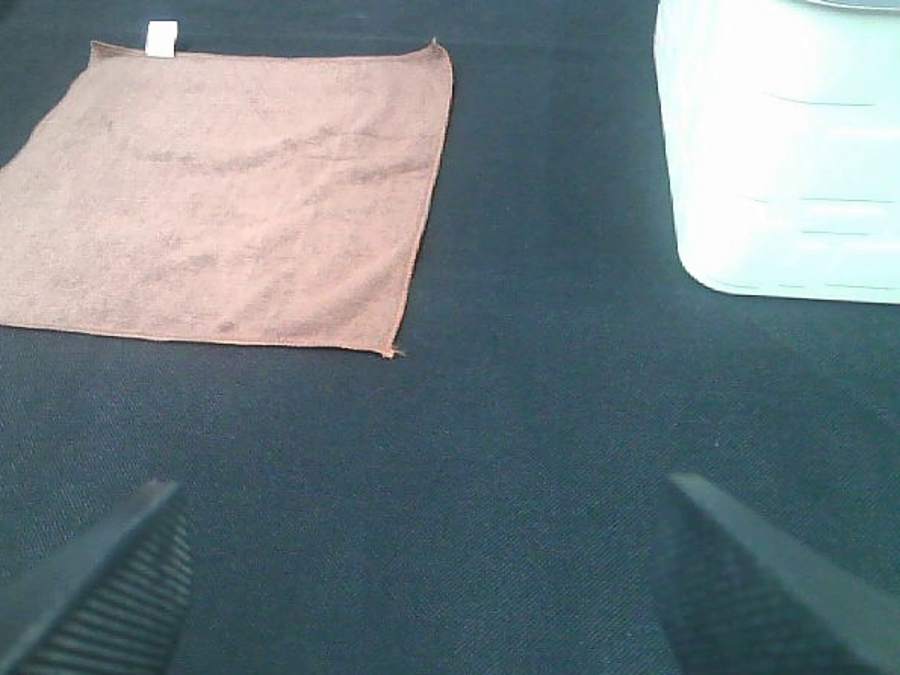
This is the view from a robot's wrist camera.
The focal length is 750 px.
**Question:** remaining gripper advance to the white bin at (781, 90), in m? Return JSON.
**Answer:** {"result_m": 0.267}

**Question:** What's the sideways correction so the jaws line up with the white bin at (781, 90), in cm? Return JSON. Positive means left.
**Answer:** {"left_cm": -17.5}

